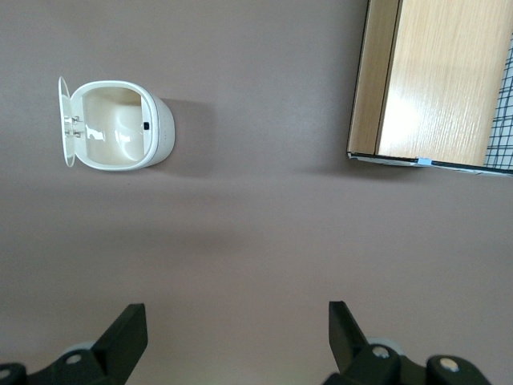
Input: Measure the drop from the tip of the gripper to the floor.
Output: 44.1 cm
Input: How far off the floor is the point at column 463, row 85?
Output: 15.9 cm
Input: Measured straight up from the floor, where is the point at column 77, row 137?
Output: 12.9 cm
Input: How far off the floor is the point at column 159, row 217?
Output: 0.0 cm
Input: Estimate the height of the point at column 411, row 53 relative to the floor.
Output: 15.9 cm
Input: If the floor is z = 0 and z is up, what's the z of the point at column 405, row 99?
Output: 16.1 cm
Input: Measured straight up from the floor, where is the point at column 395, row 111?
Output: 16.2 cm
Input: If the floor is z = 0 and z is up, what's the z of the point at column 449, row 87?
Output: 15.9 cm
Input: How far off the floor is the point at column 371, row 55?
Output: 4.5 cm
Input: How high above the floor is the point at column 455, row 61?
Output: 15.9 cm
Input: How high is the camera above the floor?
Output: 58.5 cm
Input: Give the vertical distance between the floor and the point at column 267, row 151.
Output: 0.0 cm
